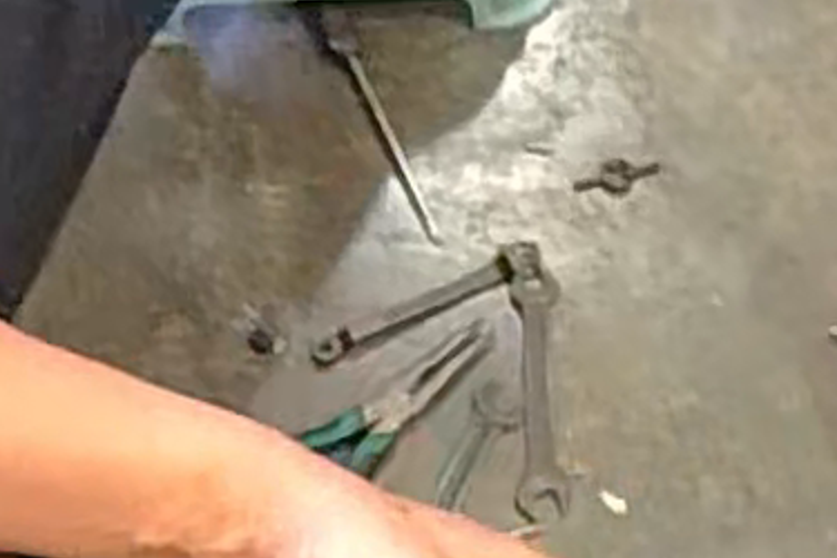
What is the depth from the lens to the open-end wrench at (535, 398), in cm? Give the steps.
Opposite edges: (532, 245), (540, 524)
True size across the line of sight ≈ 16.0 cm
Apparent size = √((540 - 532)² + (524 - 245)²) = 279 px
Focal length ≈ 1480 px
Distance = focal length × true size / apparent size = 1480 × 16.0 / 279 = 84.9 cm
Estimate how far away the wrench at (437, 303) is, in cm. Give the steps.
Opposite edges: (312, 347), (543, 256)
True size across the line of sight ≈ 14.3 cm
Apparent size = √((543 - 312)² + (347 - 256)²) = 248 px
Distance = focal length × true size / apparent size = 1480 × 14.3 / 248 = 85.3 cm
